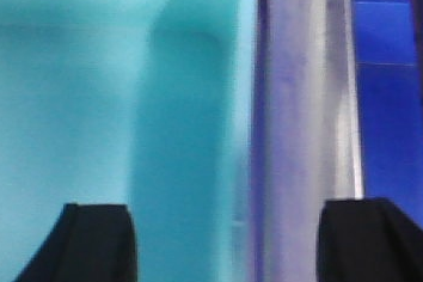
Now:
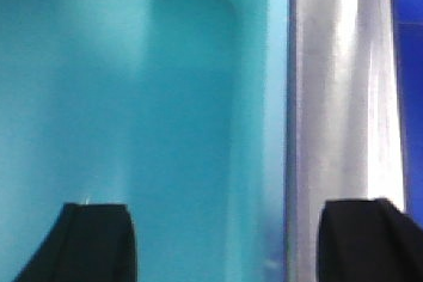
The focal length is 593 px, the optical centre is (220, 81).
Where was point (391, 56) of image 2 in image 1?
[352, 84]
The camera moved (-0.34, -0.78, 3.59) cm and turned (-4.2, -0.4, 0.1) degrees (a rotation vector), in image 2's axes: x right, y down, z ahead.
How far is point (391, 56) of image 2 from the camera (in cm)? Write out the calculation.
In image 1: (352, 84)
Lens distortion: small
Corrected for the turn = (352, 84) rotated by (4.2, 0.4, -0.1) degrees = (357, 40)
Shift in x = 357 - 391 = -34 px
Pixels from centre = 357 - 220 = 137 px
Depth = (focal length · move right - pixels from centre · move ahead) / shift = (593 · (-0.34) - 137 · 3.59) / (-34) = (-201.62 - 491.83) / (-34) = -693.45 / (-34) = 20.4 cm
